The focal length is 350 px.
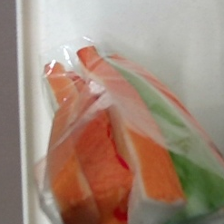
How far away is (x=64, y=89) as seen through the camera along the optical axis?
0.493 feet

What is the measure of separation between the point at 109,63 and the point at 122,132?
56 mm

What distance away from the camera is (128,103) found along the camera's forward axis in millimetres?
121

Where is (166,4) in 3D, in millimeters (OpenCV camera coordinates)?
(33, -66, 208)

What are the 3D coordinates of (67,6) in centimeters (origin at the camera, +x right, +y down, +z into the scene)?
(-2.7, -6.5, 21.6)

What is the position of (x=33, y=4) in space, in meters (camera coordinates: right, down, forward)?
(-0.048, -0.066, 0.218)

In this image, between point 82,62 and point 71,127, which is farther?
point 82,62

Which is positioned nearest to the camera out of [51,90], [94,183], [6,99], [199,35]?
[94,183]

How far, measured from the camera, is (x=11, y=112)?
236mm

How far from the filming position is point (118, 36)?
0.216 metres

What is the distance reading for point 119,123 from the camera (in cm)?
11.1

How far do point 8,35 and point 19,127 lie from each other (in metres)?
0.059

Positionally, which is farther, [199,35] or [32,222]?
[32,222]

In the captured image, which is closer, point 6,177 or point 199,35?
point 199,35

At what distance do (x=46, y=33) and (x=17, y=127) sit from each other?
0.065 meters

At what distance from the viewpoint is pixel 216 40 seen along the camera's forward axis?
8.23 inches

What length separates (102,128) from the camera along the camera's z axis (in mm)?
113

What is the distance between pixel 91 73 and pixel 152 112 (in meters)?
0.040

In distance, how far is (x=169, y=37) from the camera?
0.212 meters

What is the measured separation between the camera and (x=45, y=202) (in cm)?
10.4

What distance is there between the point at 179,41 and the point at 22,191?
0.144 m

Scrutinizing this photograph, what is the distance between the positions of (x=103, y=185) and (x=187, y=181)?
0.080ft

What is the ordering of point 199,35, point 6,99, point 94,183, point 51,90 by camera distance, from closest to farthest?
1. point 94,183
2. point 51,90
3. point 199,35
4. point 6,99
